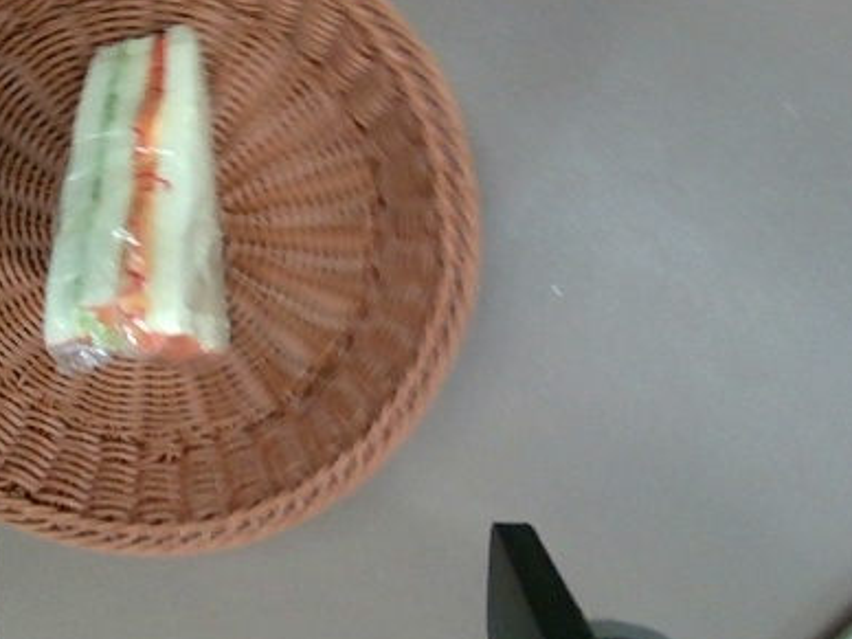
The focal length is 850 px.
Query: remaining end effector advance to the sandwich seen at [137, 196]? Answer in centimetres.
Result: Roughly 17.2 cm.
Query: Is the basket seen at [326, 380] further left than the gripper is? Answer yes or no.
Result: No
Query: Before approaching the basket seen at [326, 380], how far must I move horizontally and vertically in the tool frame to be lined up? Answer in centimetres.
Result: To line the gripper up with the basket seen at [326, 380] in its own frame, it should move 2.2 cm to the right and 4.7 cm down.
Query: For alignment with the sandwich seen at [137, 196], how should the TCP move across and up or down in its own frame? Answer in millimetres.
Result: To center the sandwich seen at [137, 196] on the tool axis, the gripper moves 52 mm to the left and 49 mm up.
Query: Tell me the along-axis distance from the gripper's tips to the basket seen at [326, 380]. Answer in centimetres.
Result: 24.7 cm ahead.
